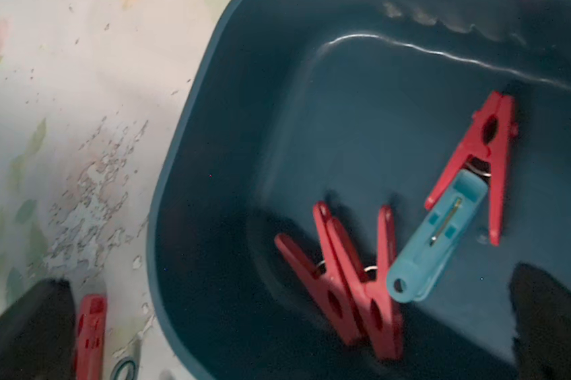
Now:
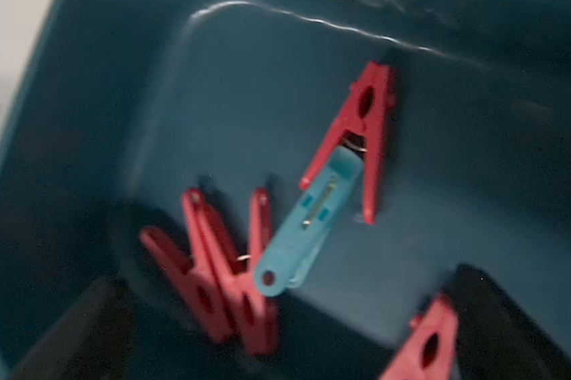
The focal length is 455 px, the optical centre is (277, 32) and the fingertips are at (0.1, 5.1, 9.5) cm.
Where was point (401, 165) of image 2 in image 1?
[525, 191]
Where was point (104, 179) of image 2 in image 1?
[241, 190]
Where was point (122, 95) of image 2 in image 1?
[259, 116]
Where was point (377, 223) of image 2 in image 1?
[502, 245]
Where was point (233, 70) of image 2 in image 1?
[358, 97]
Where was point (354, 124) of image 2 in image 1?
[478, 149]
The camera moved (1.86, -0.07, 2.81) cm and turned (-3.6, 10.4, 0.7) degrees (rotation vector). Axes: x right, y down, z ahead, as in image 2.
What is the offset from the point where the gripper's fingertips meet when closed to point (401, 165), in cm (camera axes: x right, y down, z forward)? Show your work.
In image 1: (525, 191)
Lens distortion: small
With the camera's turn undone = (525, 191) rotated by (3.6, -10.4, -0.7) degrees = (425, 147)
Shift in x = 425 − 401 = 24 px
Pixels from centre = 425 − 277 = 148 px
Depth = (focal length × move right − pixels from centre × move ahead) / shift = (455 × 1.86 − 148 × 2.81) / 24 = (846.3 − 415.88) / 24 = 430.42 / 24 = 17.9 cm
Right of the camera ≈ 4.8 cm
Down from the camera ≈ 4.9 cm
Offset = (right, down, depth) − fingertips = (4.8, 4.9, 17.9) − (0.1, 5.1, 9.5) = (4.7, -0.2, 8.4) cm
Between the fingers? no
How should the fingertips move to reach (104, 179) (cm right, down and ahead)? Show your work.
In image 1: (241, 190)
Lens distortion: small
With the camera's turn undone = (241, 190) rotated by (3.6, -10.4, -0.7) degrees = (159, 164)
Shift in x = 159 − 104 = 55 px
Pixels from centre = 159 − 277 = -118 px
Depth = (focal length × move right − pixels from centre × move ahead) / shift = (455 × 1.86 − (-118) × 2.81) / 55 = (846.3 − (-331.58)) / 55 = 1177.88 / 55 = 21.4 cm
Right of the camera ≈ -8.2 cm
Down from the camera ≈ 6.5 cm
Offset = (right, down, depth) − fingertips = (-8.2, 6.5, 21.4) − (0.1, 5.1, 9.5) = (-8.3, 1.4, 11.9) cm
Between the fingers? no
